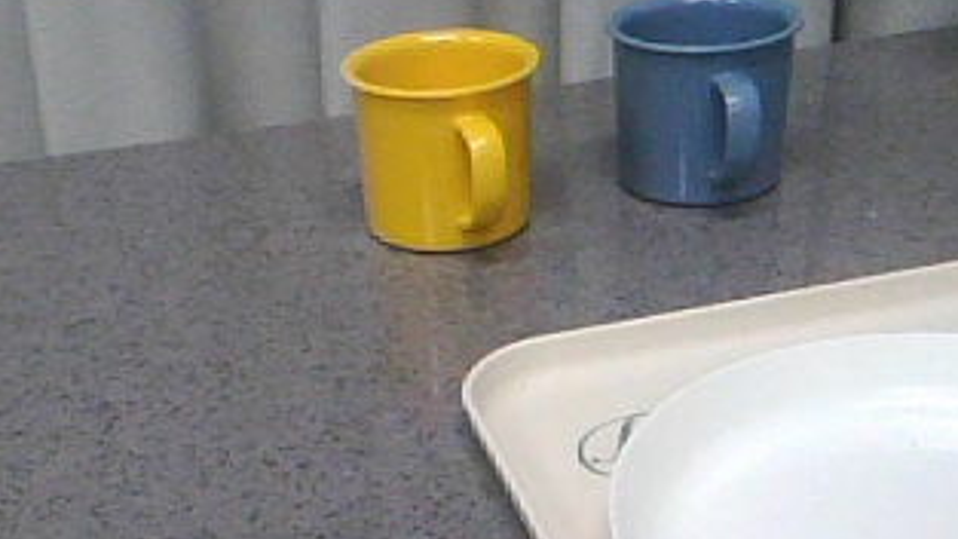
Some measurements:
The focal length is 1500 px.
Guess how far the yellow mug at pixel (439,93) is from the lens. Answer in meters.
0.560
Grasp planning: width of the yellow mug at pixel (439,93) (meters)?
0.067
